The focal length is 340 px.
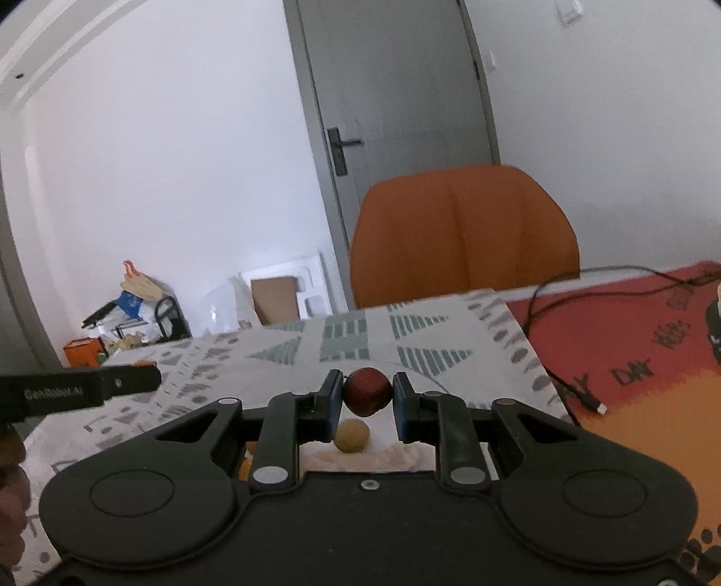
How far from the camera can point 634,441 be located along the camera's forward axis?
17.7cm

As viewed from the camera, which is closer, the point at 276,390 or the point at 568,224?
the point at 276,390

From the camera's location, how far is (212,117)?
54.72 inches

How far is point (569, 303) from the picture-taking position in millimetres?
382

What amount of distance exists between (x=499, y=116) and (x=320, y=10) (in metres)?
1.025

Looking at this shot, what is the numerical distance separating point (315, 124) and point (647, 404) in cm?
159.7

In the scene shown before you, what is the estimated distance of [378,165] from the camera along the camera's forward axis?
1503 millimetres

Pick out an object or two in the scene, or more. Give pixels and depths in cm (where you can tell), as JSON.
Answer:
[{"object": "black cable", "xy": [589, 401]}, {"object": "dark red fruit", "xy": [367, 391], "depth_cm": 12.2}, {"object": "red mat", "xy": [639, 342], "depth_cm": 27.3}, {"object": "small tan round fruit", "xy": [352, 435], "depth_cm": 22.8}]

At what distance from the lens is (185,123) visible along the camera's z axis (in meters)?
1.389

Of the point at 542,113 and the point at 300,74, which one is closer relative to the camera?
the point at 542,113

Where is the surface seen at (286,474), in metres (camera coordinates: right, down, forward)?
(-0.016, 0.033, 0.057)

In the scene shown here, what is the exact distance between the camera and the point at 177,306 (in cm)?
176.6

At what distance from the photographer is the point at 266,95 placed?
1.361m

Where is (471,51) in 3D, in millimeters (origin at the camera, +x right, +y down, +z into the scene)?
(487, -1207, 1266)

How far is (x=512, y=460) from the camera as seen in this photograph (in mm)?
66

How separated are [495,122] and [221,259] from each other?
5.146ft

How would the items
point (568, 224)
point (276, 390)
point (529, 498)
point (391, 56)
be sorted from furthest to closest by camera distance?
point (391, 56) > point (568, 224) > point (276, 390) > point (529, 498)

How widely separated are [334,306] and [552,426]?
1.702 m
